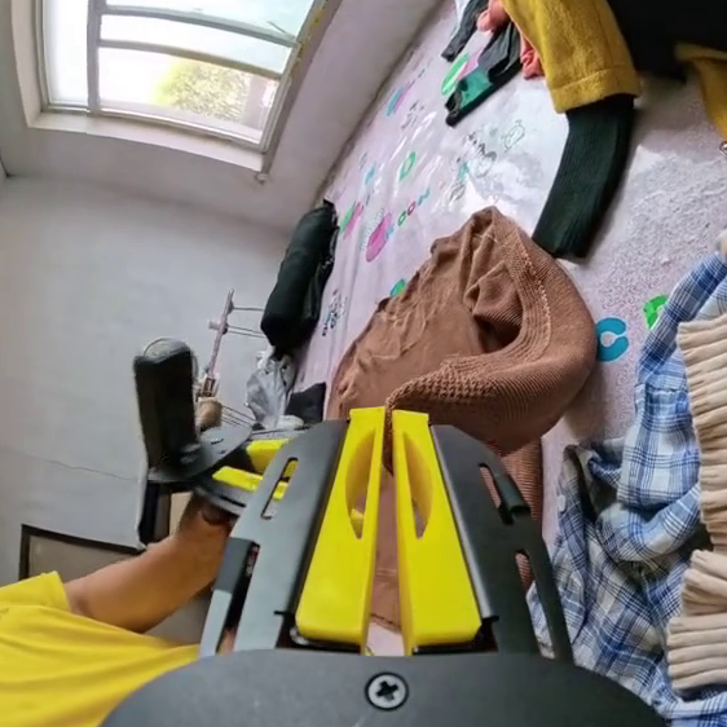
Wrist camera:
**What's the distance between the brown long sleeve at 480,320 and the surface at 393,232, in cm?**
About 62.3 centimeters.

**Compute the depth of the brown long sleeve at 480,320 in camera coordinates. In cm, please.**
About 50.9 centimeters.

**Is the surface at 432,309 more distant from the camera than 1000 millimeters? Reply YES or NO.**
NO.

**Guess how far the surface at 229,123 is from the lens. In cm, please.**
About 257.7 centimeters.

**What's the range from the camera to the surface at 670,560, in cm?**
About 17.6 centimeters.

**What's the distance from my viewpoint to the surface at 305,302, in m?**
About 1.634 meters.

